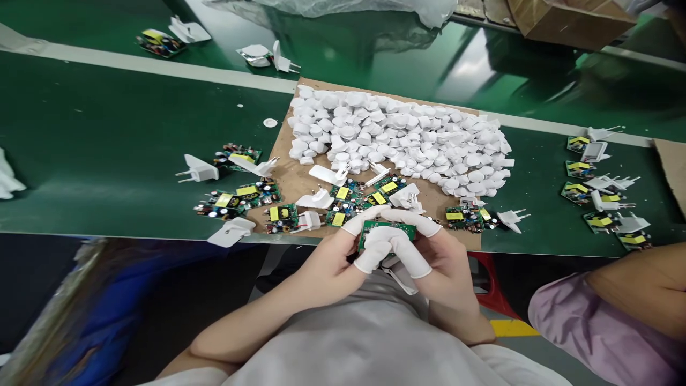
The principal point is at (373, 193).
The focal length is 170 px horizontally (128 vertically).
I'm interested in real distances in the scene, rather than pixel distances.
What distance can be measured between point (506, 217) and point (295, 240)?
13.65 inches

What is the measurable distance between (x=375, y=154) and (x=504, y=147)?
209 mm

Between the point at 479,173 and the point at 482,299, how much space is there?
0.808 meters

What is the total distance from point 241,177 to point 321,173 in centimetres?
13.9

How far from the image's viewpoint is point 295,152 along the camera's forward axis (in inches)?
9.98

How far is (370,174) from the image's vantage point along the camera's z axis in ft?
0.956

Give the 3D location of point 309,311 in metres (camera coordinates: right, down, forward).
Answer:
(-0.089, 0.219, 0.235)

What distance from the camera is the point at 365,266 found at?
149 mm

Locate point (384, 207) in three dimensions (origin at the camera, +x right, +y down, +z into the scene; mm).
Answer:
(13, 21, 185)

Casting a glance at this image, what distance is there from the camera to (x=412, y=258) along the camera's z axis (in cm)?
15.0

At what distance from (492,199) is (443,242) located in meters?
0.241

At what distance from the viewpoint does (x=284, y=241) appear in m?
0.251

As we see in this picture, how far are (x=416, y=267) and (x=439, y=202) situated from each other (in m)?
0.183

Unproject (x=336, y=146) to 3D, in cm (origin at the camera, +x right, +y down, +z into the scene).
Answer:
(-5.3, -9.0, 24.4)

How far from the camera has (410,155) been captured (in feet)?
0.900

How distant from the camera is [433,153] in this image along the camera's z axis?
0.264 m

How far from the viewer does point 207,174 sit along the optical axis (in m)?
0.238

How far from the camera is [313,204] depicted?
0.230 metres
